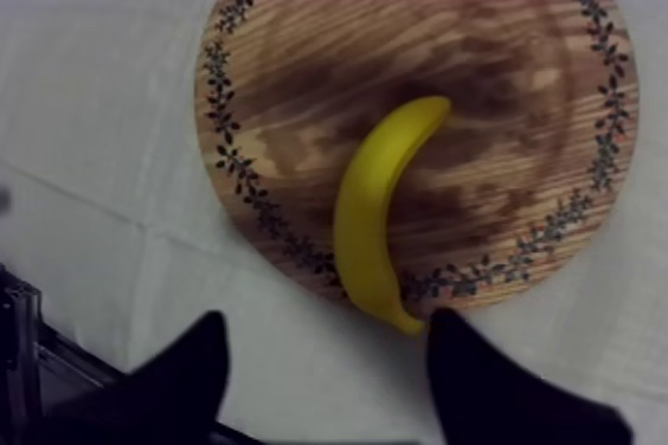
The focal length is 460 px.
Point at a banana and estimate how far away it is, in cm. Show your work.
Pixel: (405, 129)
Opposite edges: (373, 315), (398, 107)
Size in pixels = sqrt((398 - 373)**2 + (315 - 107)**2) = 209 px
Real size ~ 12.6 cm
Depth = focal length * real size / size in pixels = 460 * 12.6 / 209 = 27.7 cm
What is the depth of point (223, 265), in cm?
33.0
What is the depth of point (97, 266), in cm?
35.4
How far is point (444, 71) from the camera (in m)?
0.282
